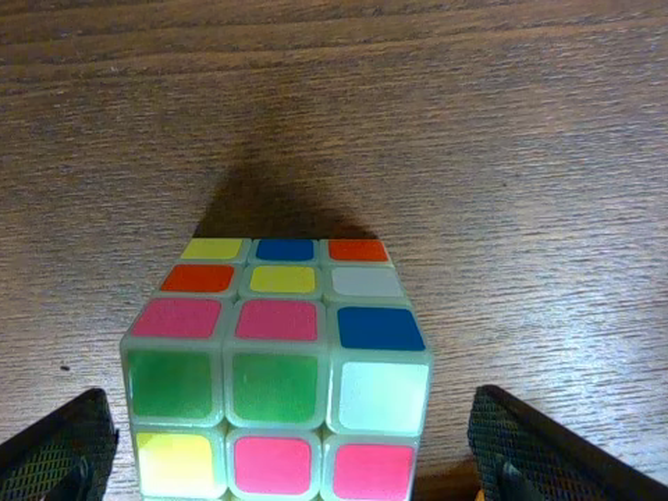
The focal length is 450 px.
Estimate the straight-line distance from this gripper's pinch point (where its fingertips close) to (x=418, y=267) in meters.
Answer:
0.062

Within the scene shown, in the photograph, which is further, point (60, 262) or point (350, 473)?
point (60, 262)

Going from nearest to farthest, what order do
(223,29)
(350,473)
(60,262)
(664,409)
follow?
(350,473) → (223,29) → (60,262) → (664,409)

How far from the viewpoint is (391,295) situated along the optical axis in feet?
0.320

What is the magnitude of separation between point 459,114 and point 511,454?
0.083 meters

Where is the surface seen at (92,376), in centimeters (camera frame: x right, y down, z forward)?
(-8.3, 4.3, 14.7)

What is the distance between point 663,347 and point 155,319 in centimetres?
15.5

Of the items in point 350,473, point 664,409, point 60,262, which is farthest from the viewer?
point 664,409

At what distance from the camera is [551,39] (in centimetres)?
11.7

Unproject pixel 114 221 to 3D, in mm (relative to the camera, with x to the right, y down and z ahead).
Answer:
(-65, -8, 129)

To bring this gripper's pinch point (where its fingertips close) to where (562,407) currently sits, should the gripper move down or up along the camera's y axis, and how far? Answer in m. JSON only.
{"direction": "down", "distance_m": 0.019}

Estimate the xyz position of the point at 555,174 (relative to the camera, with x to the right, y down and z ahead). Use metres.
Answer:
(0.061, -0.021, 0.129)

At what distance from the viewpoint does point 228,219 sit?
12.9 cm

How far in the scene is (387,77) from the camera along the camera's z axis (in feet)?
0.388

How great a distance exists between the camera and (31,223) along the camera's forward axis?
0.128 m

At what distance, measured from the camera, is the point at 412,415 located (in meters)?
0.082

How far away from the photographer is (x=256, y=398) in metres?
0.080

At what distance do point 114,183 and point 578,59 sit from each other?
128 millimetres

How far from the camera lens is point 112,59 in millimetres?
113

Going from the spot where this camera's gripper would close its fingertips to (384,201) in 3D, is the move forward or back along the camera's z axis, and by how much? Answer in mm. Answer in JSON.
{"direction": "forward", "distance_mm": 35}

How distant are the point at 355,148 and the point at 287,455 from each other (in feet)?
0.259

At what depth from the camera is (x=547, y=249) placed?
0.137 m

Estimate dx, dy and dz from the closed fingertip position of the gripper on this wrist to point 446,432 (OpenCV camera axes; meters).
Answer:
(0.048, 0.029, 0.066)

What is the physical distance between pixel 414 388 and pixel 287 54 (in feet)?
0.282

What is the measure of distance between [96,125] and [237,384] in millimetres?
85

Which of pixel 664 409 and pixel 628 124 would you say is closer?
pixel 628 124

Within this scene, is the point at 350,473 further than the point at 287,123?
No
